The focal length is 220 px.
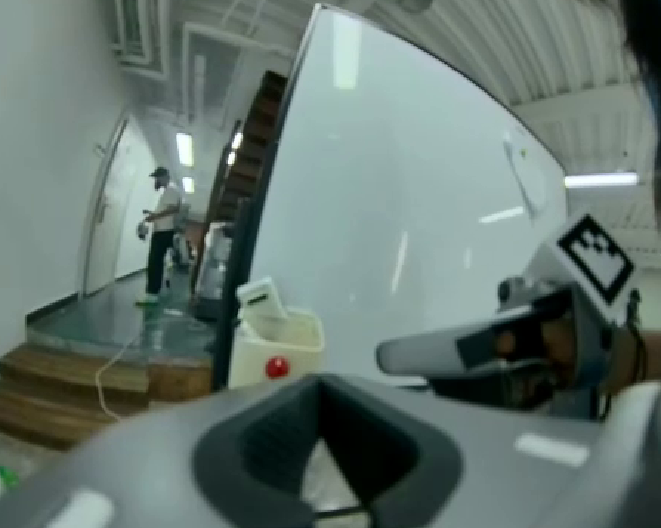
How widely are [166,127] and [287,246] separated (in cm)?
398.2

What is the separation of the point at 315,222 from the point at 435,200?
28.2 centimetres

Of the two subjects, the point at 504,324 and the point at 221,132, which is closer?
the point at 504,324

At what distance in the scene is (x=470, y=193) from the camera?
50.4 cm

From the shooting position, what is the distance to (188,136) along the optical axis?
2.583 m

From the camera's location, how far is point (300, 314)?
1.259 feet

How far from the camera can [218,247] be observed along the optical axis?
7.408 ft

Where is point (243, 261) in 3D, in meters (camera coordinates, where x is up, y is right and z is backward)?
(0.005, -0.145, -0.355)

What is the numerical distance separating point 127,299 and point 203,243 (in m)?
1.178

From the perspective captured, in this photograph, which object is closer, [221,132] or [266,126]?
[266,126]

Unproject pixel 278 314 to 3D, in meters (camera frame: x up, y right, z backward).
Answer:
(-0.076, -0.077, -0.325)

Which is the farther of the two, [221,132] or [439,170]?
[221,132]

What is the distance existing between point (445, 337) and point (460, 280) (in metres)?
0.447

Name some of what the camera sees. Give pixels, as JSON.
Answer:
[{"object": "person", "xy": [161, 234]}, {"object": "holder", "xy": [290, 340]}]

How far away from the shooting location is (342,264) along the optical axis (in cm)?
40.8

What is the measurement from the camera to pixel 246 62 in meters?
1.473

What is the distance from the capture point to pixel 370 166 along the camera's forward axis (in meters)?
0.422

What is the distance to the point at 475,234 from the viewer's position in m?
0.510
